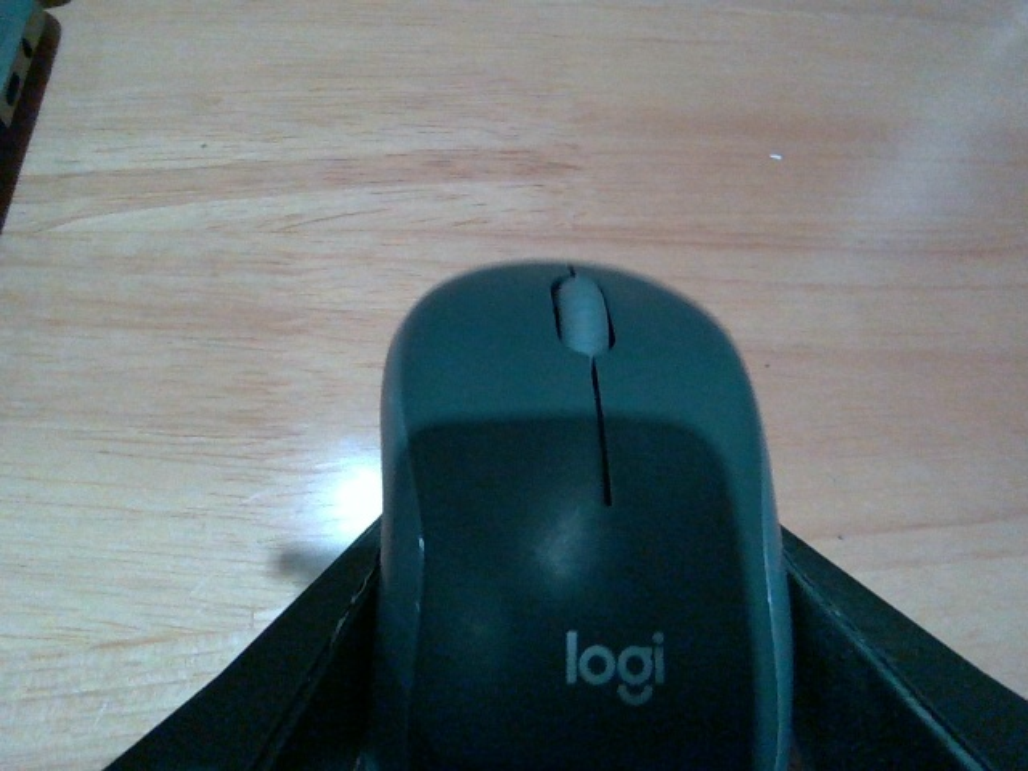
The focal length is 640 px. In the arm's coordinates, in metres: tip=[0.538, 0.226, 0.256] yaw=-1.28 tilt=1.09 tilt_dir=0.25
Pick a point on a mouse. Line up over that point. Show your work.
Mouse: at (582, 532)
Spot straight below the gripper: (564, 536)
Gap right in the picture ≈ -0.002 m
Gap up in the picture ≈ -0.008 m
Picture right, in the arm's axes = (cos(yaw), sin(yaw)) = (cos(-1.28), sin(-1.28)) = (0.287, -0.958)
Picture up, in the arm's axes = (-sin(yaw), cos(yaw)) = (0.958, 0.287)
Move = gap right × picture right + gap up × picture up = -0.002 × (0.287, -0.958) + (-0.008) × (0.958, 0.287) = (-0.008, 0.000) m
New position = tip + move = (0.538, 0.226) + (-0.008, 0.000) = (0.530, 0.226) m
Distance to move = √((-0.008)² + 0.000²) = 0.008 m
Lined up before moving (within 0.02 m)? 0.008 < 0.02, so yes
